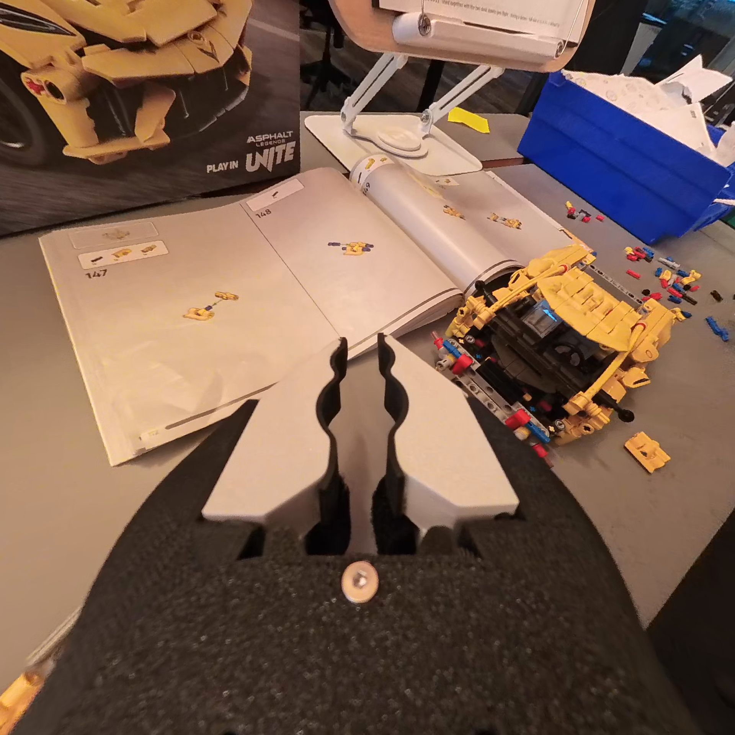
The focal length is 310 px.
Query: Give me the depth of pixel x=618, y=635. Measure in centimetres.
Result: The camera is 4.7 centimetres from pixel x=618, y=635.
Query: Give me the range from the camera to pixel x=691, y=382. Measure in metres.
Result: Depth: 0.293 metres.
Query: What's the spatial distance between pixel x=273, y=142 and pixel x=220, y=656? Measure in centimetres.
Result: 36.5 centimetres or so.
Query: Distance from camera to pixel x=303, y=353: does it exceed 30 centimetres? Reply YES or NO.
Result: NO
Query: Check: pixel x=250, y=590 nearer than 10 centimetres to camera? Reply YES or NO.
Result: YES
